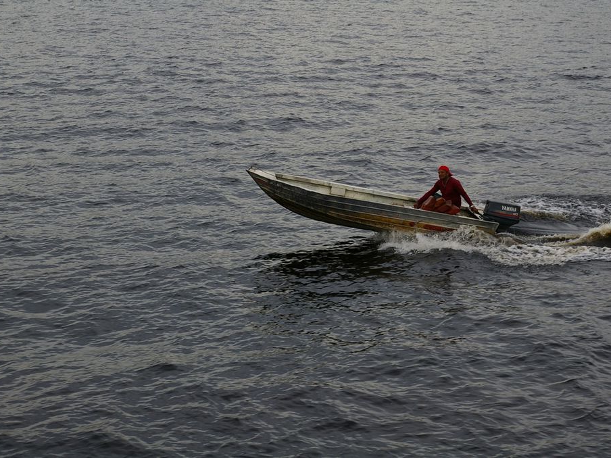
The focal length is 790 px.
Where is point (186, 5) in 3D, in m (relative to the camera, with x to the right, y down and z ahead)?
(-9.80, -18.46, 65.30)

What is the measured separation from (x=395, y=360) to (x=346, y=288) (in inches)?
147

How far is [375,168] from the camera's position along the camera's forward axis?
30614mm

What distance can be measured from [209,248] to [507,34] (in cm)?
3954

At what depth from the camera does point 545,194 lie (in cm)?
2758

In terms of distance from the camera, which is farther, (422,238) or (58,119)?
(58,119)

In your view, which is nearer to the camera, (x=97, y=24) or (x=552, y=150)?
(x=552, y=150)

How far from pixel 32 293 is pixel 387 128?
1949 cm

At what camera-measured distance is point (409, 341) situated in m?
18.6

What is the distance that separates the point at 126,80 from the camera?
42.3 metres

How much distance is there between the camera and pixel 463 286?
2126 centimetres

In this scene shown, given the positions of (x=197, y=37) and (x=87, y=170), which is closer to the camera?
(x=87, y=170)

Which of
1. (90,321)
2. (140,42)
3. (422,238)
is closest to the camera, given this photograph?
(90,321)

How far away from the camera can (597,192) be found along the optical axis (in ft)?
90.8

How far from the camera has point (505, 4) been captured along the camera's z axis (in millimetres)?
68155

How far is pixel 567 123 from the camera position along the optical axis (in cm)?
3633

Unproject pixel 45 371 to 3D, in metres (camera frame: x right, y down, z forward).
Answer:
(-5.75, 3.16, 17.47)

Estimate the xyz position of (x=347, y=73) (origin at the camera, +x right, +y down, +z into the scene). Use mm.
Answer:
(2400, -8812, 44910)

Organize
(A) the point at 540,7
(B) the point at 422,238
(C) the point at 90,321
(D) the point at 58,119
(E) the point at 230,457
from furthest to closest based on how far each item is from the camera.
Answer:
(A) the point at 540,7 > (D) the point at 58,119 > (B) the point at 422,238 > (C) the point at 90,321 > (E) the point at 230,457

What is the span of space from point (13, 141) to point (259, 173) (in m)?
14.9

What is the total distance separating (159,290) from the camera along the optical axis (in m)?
21.1

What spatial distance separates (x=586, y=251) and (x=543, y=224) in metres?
2.16

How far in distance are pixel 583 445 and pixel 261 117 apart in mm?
24992
